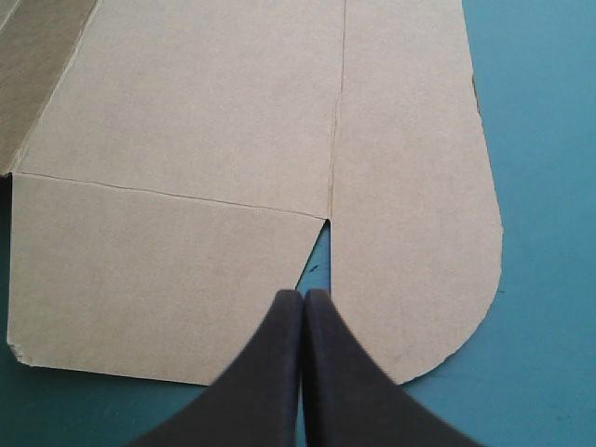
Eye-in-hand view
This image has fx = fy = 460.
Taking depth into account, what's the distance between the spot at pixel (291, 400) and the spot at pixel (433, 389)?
6.6in
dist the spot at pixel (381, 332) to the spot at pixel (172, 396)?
3.9in
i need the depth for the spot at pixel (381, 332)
8.8in
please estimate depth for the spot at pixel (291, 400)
2.8in
